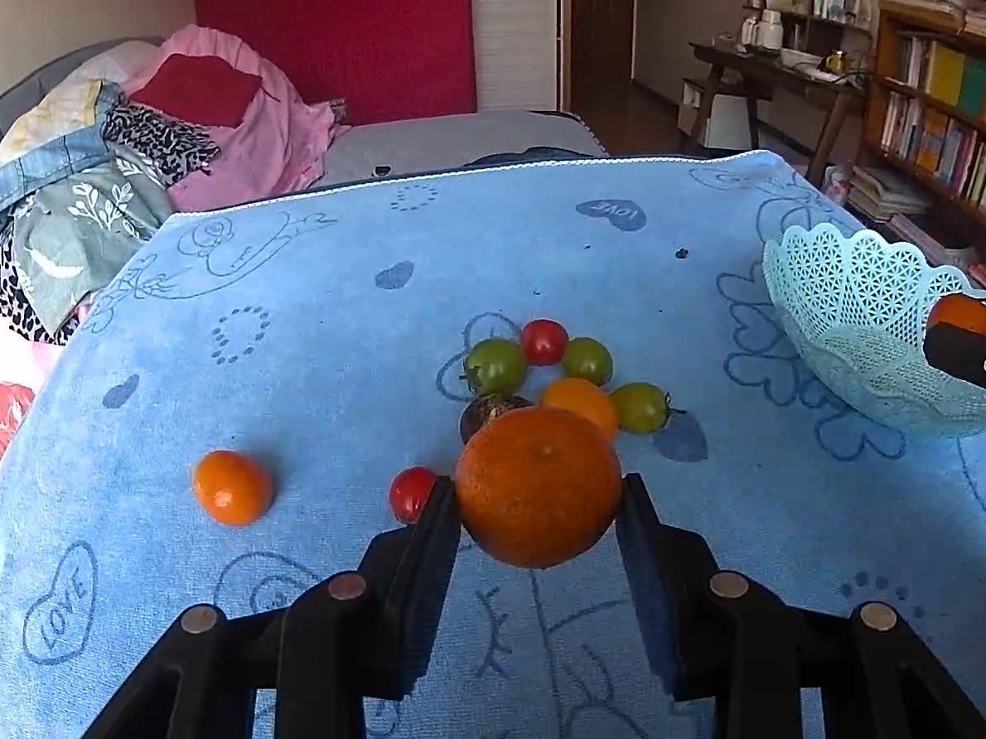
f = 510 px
Moving the blue towel located at (305,333) which way, right or left, would make it less off-centre in the picture?
1. right
2. left
1. right

With one ping from a sonar on the camera, would it pick up the echo off the red tomato located at (411,486) before the one off the mandarin located at (535,475)?
1. yes
2. no
2. no

Which image direction, right or left, takes a centred tool toward the blue towel located at (305,333)?
1. left
2. right
1. left

